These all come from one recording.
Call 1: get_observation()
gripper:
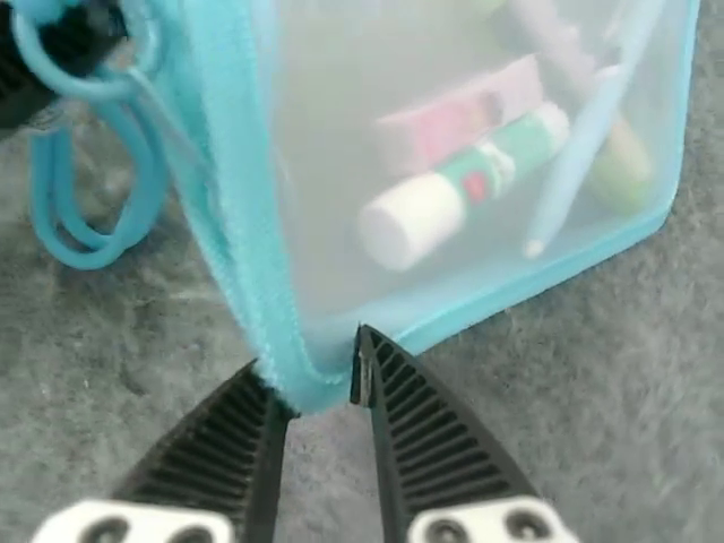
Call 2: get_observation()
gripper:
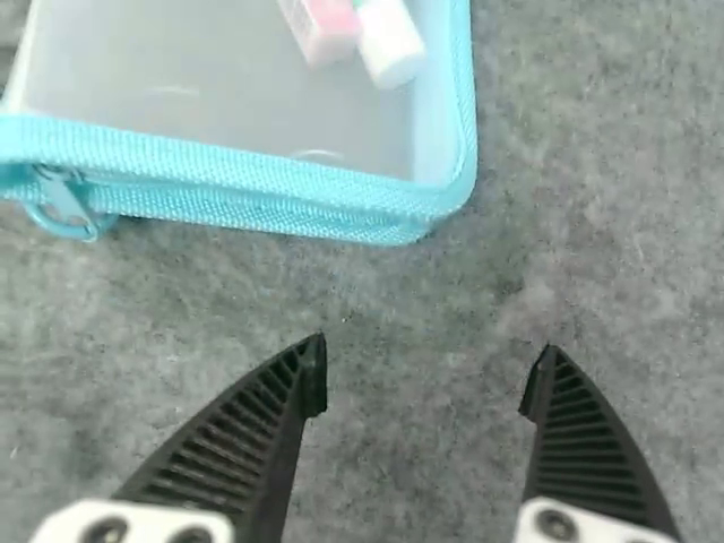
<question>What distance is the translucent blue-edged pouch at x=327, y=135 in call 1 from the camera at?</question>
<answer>16.3 centimetres</answer>
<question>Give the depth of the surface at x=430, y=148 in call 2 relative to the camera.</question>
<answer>16.8 centimetres</answer>
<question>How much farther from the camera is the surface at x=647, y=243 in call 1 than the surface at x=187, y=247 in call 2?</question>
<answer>7.1 centimetres</answer>
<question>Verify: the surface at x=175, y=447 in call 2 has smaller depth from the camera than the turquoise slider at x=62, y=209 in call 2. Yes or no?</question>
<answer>yes</answer>
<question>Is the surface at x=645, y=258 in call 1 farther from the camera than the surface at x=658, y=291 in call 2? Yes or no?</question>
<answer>yes</answer>
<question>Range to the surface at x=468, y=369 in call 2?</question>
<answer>16.0 centimetres</answer>
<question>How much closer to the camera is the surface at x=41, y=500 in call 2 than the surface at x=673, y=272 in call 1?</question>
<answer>9.9 centimetres</answer>
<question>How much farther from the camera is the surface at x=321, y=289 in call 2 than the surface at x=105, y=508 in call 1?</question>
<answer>8.5 centimetres</answer>
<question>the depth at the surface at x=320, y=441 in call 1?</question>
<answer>19.0 centimetres</answer>
